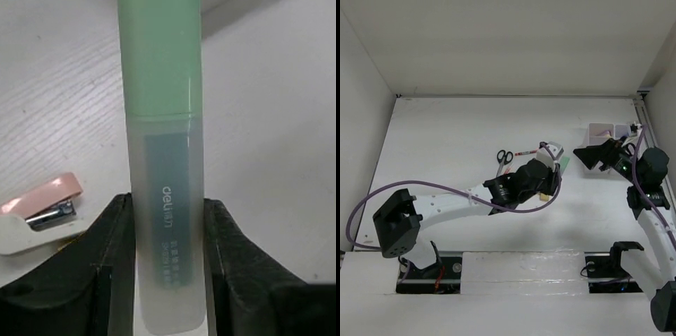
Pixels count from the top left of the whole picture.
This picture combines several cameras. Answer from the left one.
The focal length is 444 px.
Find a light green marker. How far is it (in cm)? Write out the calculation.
Position in the image: (161, 108)
Opposite edges: (128, 154), (202, 152)
Size in the image = √((202 − 128)² + (154 − 152)²) = 74 px
Actual size ≈ 2.2 cm
Depth = focal length × actual size / size in the image = 444 × 2.2 / 74 = 13.2 cm
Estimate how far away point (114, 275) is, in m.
0.09
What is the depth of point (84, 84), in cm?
33.4
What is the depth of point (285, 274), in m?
0.08
